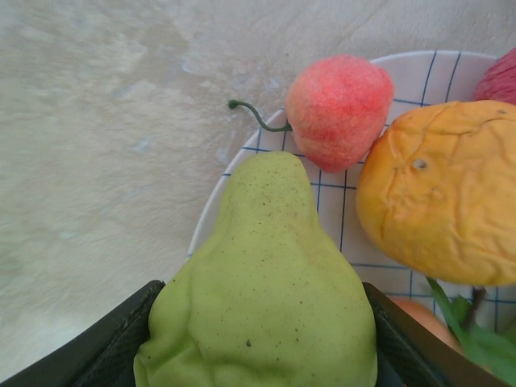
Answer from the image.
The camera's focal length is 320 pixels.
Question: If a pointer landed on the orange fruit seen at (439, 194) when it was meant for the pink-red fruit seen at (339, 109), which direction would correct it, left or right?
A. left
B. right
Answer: A

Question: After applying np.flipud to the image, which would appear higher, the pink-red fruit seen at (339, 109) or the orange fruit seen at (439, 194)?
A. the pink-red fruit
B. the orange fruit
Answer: B

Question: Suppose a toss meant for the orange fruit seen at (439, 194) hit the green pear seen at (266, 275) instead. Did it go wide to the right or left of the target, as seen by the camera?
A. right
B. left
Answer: B

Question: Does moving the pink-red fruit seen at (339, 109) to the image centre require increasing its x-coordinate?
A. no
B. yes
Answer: A

